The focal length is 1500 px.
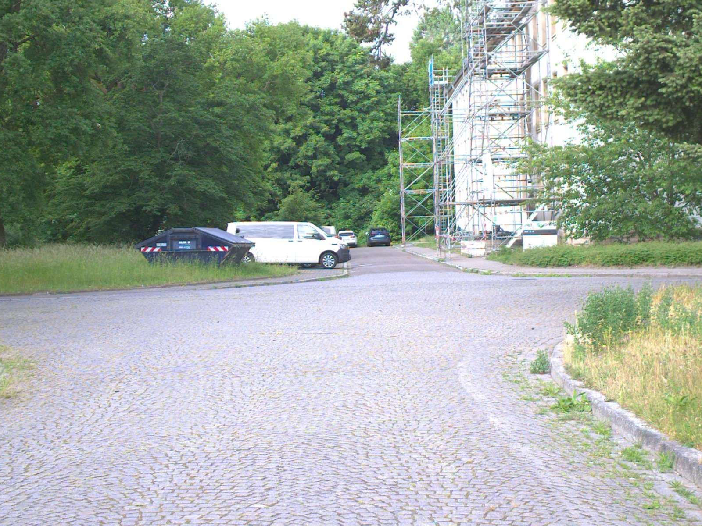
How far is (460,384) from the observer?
49.0 feet

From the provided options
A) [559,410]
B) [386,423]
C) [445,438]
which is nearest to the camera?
[445,438]

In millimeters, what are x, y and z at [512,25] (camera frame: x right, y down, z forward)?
(7430, -10860, 69015)

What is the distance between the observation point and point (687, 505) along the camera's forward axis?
8575mm

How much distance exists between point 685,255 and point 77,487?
3717 centimetres

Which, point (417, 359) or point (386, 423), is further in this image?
point (417, 359)

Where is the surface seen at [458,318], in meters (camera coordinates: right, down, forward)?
(1.76, 0.90, 24.68)

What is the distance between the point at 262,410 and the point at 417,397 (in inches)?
60.9

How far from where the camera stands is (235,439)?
11.3 meters

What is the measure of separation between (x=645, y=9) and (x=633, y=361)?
7.20 metres

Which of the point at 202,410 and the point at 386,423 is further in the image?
the point at 202,410

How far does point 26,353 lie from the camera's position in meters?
21.0

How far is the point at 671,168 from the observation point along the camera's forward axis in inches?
1840

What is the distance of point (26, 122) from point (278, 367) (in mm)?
52153

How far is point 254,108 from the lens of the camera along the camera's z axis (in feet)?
258

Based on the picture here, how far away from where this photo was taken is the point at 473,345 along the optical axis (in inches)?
757

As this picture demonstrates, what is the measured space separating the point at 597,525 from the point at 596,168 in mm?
41841

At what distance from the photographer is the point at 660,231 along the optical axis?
48.0 meters

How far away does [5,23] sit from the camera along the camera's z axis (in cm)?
5937

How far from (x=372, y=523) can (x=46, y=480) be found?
104 inches

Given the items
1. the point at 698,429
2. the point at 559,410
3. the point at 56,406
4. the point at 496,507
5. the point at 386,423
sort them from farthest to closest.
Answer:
the point at 56,406 → the point at 559,410 → the point at 386,423 → the point at 698,429 → the point at 496,507

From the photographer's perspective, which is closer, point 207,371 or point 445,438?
point 445,438

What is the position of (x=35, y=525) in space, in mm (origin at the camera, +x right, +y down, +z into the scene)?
(-1685, 1396, 8037)
